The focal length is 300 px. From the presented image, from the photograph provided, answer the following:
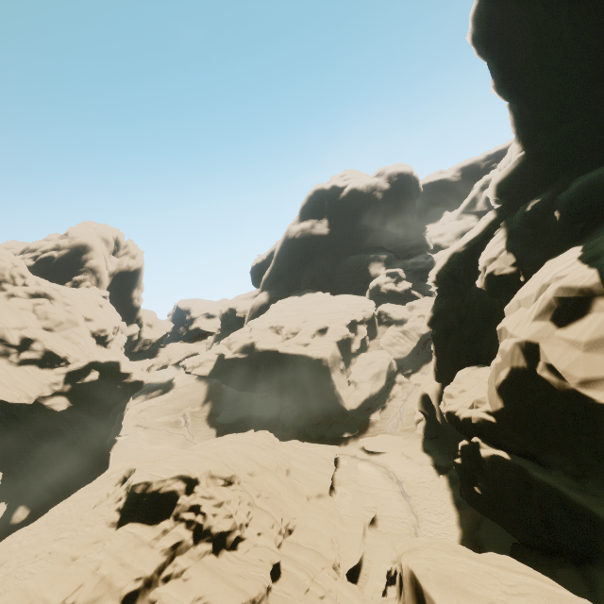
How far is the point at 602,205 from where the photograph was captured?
1580 centimetres

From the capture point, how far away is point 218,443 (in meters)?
29.1

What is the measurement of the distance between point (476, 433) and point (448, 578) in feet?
33.9

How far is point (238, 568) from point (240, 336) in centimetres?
4044

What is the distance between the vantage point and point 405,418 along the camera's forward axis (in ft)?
124

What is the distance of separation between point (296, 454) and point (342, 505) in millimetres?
5543

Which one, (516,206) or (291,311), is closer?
(516,206)

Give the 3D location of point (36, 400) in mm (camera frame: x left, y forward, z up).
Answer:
(34830, 39594, -12930)

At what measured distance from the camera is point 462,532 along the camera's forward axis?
72.2 ft

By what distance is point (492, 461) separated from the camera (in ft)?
48.9

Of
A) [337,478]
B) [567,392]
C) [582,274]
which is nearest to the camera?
[567,392]

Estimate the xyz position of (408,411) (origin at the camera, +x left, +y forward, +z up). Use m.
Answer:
(-13.61, 38.72, -14.10)

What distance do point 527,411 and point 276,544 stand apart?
51.9 feet

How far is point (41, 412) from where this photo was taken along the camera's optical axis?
1572 inches

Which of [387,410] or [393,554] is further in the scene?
[387,410]

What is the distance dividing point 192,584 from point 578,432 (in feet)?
58.9

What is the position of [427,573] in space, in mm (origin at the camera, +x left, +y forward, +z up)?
(-3520, 8500, -7637)

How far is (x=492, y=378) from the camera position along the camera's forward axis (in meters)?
16.5

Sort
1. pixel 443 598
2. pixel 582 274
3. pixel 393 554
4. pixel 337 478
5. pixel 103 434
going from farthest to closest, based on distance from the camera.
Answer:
pixel 103 434, pixel 337 478, pixel 393 554, pixel 582 274, pixel 443 598

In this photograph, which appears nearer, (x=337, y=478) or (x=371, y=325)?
(x=337, y=478)

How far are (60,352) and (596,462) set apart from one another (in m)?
57.6

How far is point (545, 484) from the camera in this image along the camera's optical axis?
41.3 feet

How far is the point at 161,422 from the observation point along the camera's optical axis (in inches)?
2734
